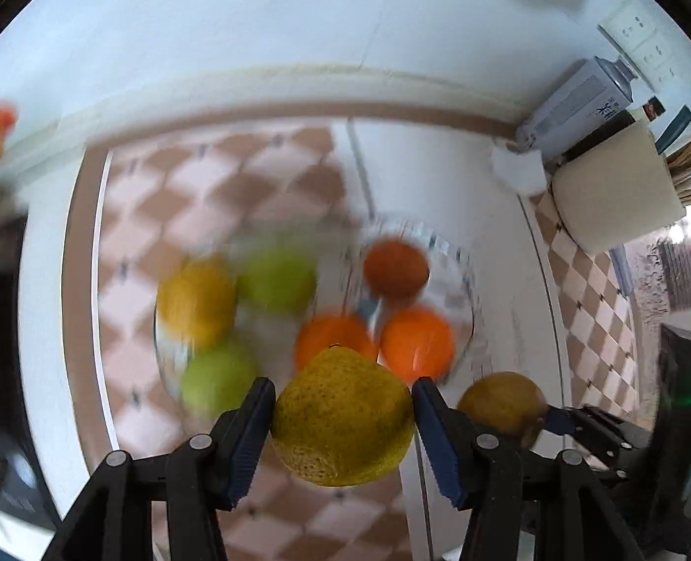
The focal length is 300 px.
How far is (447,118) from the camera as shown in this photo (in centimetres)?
36.7

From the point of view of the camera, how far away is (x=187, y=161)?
273mm

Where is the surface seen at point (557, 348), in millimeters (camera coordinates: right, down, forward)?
(281, 84, 322)

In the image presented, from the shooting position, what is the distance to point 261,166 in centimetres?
28.9

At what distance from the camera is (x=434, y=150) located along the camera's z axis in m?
0.345

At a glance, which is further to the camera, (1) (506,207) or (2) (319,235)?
(1) (506,207)

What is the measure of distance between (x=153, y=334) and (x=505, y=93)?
21.22 inches

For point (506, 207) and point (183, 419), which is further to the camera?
point (506, 207)

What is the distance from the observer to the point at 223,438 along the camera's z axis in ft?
0.247

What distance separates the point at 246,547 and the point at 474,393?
258 millimetres

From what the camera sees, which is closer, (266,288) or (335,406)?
(335,406)

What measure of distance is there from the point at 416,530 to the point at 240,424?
0.936ft

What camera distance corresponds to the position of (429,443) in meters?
0.089

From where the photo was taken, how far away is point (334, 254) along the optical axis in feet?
0.896

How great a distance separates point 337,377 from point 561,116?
1.490ft

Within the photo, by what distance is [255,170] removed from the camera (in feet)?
0.939

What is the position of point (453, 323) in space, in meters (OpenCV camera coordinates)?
(0.103, 0.040, 0.272)

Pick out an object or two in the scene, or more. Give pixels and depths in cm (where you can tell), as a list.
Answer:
- carton [572,101]
- yellow-green citrus fruit [342,417]: 9.1 cm
- apple [503,407]: 15.2 cm
- fruit plate [461,264]
